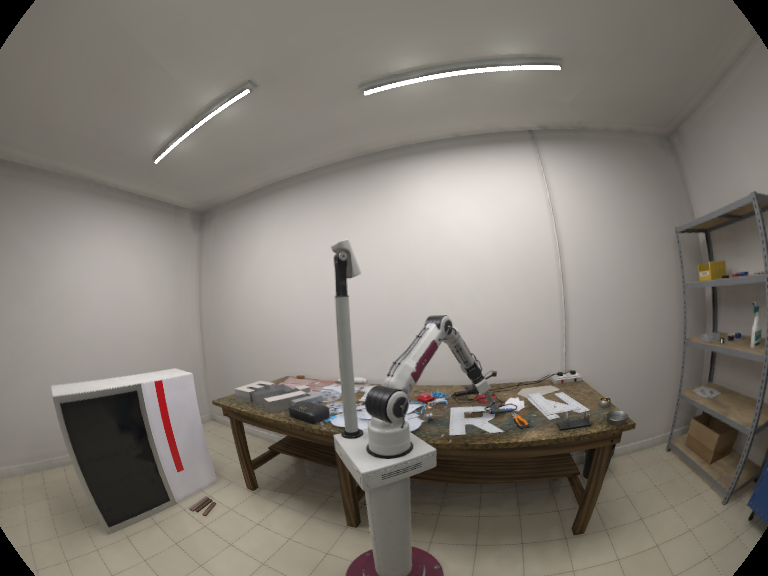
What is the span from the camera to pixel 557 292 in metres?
1.640

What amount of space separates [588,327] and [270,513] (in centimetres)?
255.8

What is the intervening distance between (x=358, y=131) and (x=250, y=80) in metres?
0.913

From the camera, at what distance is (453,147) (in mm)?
1924

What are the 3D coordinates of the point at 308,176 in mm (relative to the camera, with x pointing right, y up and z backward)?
(-713, 1054, -2363)

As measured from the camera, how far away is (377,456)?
0.786 meters

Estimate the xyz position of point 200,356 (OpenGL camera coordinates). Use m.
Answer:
(-2.277, -0.850, -2.780)

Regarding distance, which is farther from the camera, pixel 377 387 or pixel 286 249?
pixel 286 249

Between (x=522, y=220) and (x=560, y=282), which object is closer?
(x=560, y=282)

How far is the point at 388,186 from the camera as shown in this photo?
6.858ft

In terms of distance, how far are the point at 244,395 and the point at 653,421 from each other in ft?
10.469

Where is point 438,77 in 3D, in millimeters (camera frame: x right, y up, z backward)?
(306, 1182, -1191)

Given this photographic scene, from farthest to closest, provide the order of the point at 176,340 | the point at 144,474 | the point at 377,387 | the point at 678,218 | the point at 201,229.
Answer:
the point at 201,229 > the point at 176,340 > the point at 678,218 > the point at 144,474 > the point at 377,387

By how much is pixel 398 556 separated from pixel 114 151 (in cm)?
319.0

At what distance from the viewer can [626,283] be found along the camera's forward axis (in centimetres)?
144.4

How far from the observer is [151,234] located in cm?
221.7

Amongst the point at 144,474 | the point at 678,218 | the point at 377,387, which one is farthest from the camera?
the point at 678,218

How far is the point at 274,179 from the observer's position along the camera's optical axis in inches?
96.06

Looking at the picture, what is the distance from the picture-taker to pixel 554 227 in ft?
5.388

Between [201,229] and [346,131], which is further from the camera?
[201,229]

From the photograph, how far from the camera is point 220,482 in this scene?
5.002 feet

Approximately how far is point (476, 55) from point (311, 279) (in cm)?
206.1

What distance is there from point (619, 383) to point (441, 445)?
1570 mm
